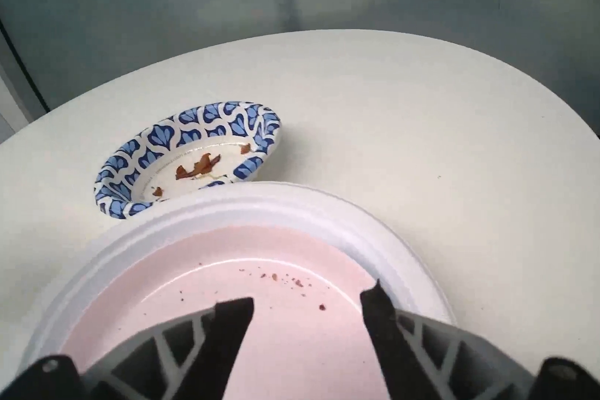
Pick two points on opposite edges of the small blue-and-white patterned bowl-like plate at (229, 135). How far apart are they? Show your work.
True span ≈ 17.7 cm
Opposite edges: (94, 183), (280, 124)
Span in the image = √((280 − 94)² + (183 − 124)²) = 195 px
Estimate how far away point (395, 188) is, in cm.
29.6
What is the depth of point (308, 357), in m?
0.193
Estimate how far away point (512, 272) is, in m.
0.216
